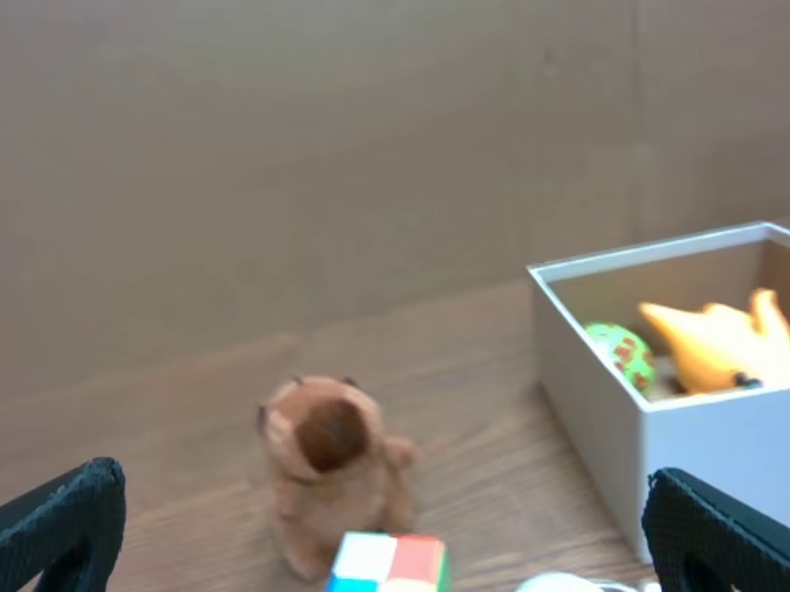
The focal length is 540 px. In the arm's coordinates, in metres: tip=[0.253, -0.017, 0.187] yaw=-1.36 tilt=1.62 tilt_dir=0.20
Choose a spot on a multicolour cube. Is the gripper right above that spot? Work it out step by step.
Multicolour cube: pixel (384, 564)
Going straight down, the gripper lands: below the image
Offset right in the image ~ -0.028 m
Offset up in the image ~ 0.110 m
Image right, in the arm's axes = (cos(yaw), sin(yaw)) = (cos(-1.36), sin(-1.36)) = (0.209, -0.978)
Image up, in the arm's axes = (-sin(yaw), cos(yaw)) = (0.978, 0.209)
Move = offset right * image right + offset up * image up = -0.028 * (0.209, -0.978) + 0.110 * (0.978, 0.209) = (0.102, 0.050) m
Goal = tip + move = (0.253, -0.017) + (0.102, 0.050) = (0.355, 0.033) m
Distance to move = sqrt(0.102**2 + 0.050**2) = 0.114 m
Lined up (within 0.02 m)? 0.114 >= 0.02, so no
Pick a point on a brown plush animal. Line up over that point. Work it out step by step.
Brown plush animal: pixel (341, 462)
Going straight down, the gripper lands: below the image
Offset right in the image ~ -0.047 m
Offset up in the image ~ 0.156 m
Image right, in the arm's axes = (cos(yaw), sin(yaw)) = (cos(-1.36), sin(-1.36)) = (0.209, -0.978)
Image up, in the arm's axes = (-sin(yaw), cos(yaw)) = (0.978, 0.209)
Move = offset right * image right + offset up * image up = -0.047 * (0.209, -0.978) + 0.156 * (0.978, 0.209) = (0.143, 0.079) m
Goal = tip + move = (0.253, -0.017) + (0.143, 0.079) = (0.396, 0.062) m
Distance to move = sqrt(0.143**2 + 0.079**2) = 0.163 m
Lined up before moving (within 0.02 m)? 0.163 >= 0.02, so no
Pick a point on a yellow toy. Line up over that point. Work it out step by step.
Yellow toy: pixel (736, 347)
Going straight down, the gripper lands: below the image
Offset right in the image ~ 0.204 m
Offset up in the image ~ 0.225 m
Image right, in the arm's axes = (cos(yaw), sin(yaw)) = (cos(-1.36), sin(-1.36)) = (0.209, -0.978)
Image up, in the arm's axes = (-sin(yaw), cos(yaw)) = (0.978, 0.209)
Move = offset right * image right + offset up * image up = 0.204 * (0.209, -0.978) + 0.225 * (0.978, 0.209) = (0.263, -0.152) m
Goal = tip + move = (0.253, -0.017) + (0.263, -0.152) = (0.516, -0.169) m
Distance to move = sqrt(0.263**2 + (-0.152)**2) = 0.304 m
Lined up before moving (within 0.02 m)? 0.304 >= 0.02, so no
